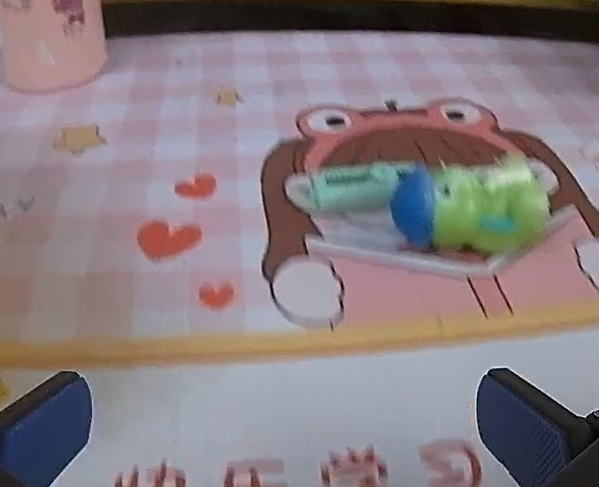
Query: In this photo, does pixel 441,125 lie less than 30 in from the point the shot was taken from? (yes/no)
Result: yes
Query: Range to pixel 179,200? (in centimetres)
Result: 36 cm
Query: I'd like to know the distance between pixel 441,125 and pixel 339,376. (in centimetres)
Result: 22 cm
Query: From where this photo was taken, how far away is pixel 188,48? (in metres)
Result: 0.52 m
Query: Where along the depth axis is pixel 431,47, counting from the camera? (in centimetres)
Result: 54 cm
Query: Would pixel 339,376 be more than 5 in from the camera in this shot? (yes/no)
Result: yes
